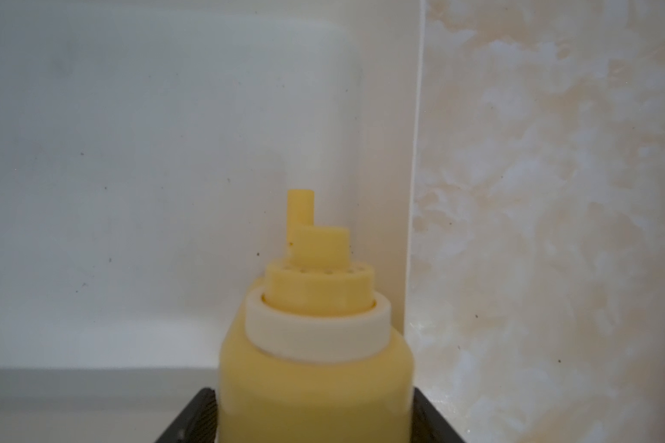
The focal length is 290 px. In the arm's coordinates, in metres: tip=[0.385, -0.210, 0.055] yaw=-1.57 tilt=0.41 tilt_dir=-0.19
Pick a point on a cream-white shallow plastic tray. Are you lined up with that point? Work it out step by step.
Cream-white shallow plastic tray: pixel (79, 168)
Where the gripper would land: (304, 350)
Gap right in the image ~ -0.094 m
Gap up in the image ~ 0.078 m
Image right, in the arm's axes = (cos(yaw), sin(yaw)) = (cos(-1.57), sin(-1.57)) = (0.001, -1.000)
Image up, in the arm's axes = (-sin(yaw), cos(yaw)) = (1.000, 0.001)
Move = gap right * image right + gap up * image up = -0.094 * (0.001, -1.000) + 0.078 * (1.000, 0.001) = (0.078, 0.094) m
New position = tip + move = (0.385, -0.210) + (0.078, 0.094) = (0.463, -0.116) m
Length of the move = sqrt(0.078**2 + 0.094**2) = 0.122 m
Lined up (within 0.02 m)? 0.122 >= 0.02, so no
